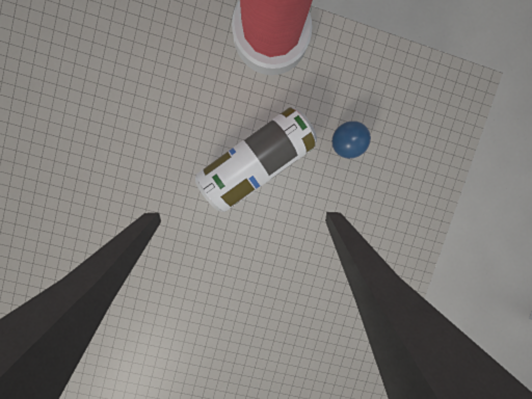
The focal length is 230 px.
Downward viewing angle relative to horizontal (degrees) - 84 deg
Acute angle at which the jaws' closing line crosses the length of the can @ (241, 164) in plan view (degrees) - 35 deg
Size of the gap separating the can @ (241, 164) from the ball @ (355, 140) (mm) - 22 mm
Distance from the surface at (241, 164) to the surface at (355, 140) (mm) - 126 mm
